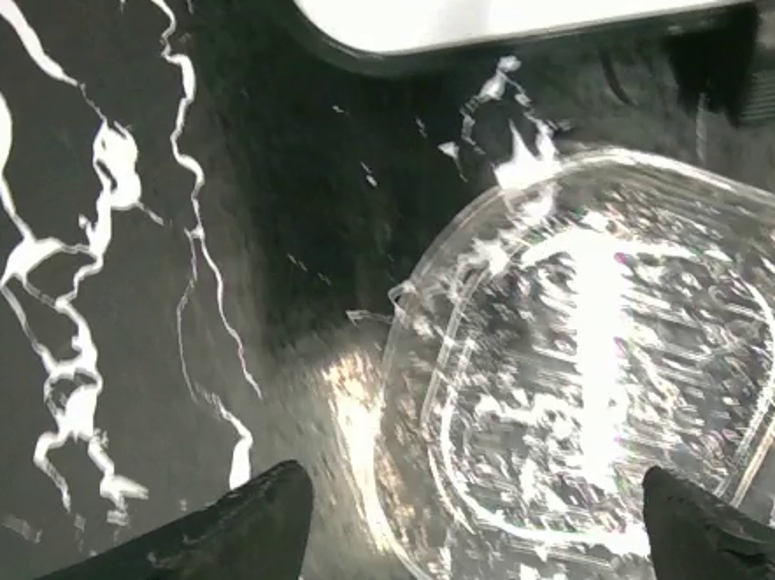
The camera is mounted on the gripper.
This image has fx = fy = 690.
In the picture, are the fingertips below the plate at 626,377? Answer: yes
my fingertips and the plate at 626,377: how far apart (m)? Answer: 0.080
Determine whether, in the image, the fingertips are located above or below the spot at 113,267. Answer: below
